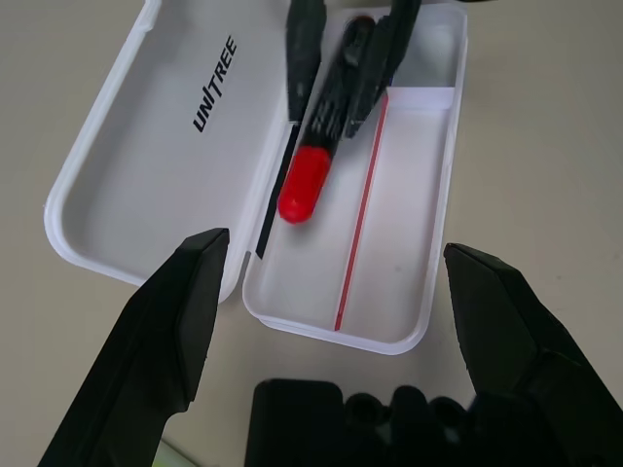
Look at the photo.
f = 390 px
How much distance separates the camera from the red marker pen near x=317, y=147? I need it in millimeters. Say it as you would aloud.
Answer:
One hundred eighty-three millimetres.
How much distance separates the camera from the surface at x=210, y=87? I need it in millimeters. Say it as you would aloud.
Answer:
One hundred eighty millimetres.
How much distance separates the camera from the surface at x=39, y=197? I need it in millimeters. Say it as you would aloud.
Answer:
Two hundred seventy millimetres.
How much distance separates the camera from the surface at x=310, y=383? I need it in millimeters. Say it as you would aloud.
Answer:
Sixty-four millimetres.
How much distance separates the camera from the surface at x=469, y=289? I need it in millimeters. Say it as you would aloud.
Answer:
One hundred three millimetres.
